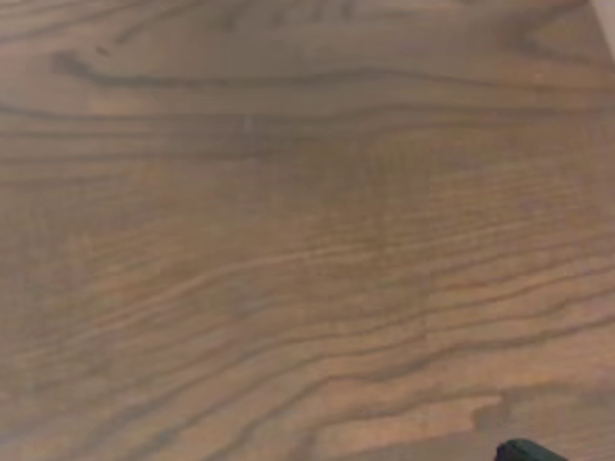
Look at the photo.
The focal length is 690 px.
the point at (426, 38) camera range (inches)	20.2
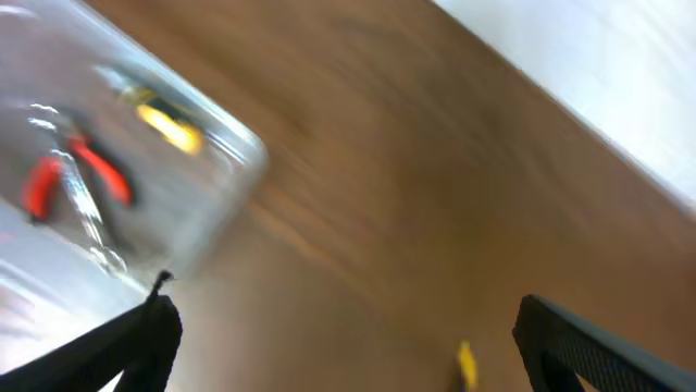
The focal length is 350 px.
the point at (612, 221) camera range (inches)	18.7
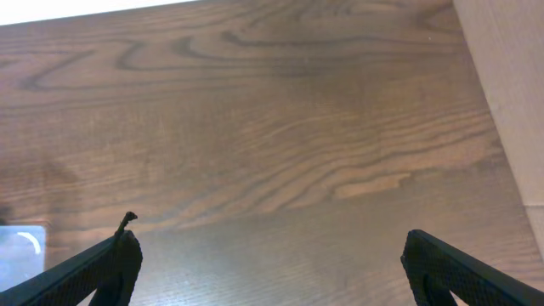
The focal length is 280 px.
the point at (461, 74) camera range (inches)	17.2
